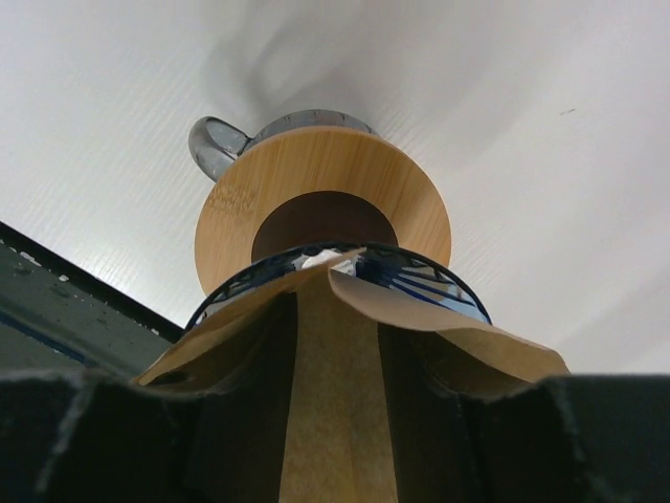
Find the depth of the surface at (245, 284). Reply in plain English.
I'd estimate 10.4 centimetres.
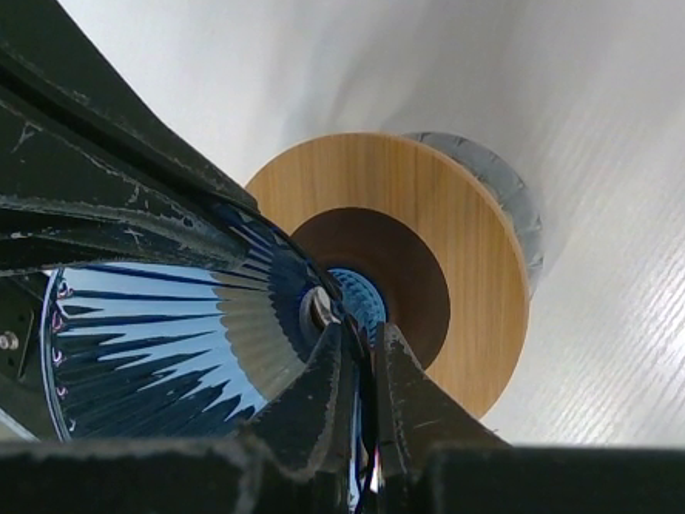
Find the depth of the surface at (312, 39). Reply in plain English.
I'd estimate 31.5 centimetres.
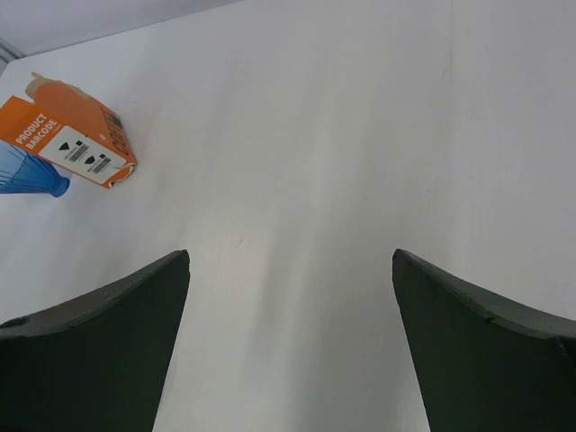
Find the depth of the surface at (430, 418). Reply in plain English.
I'd estimate 11.0 centimetres.
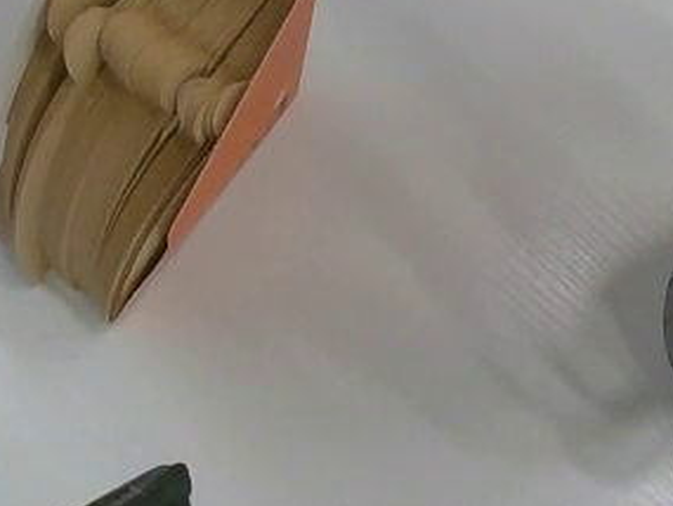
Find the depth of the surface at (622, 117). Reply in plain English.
I'd estimate 40.3 centimetres.
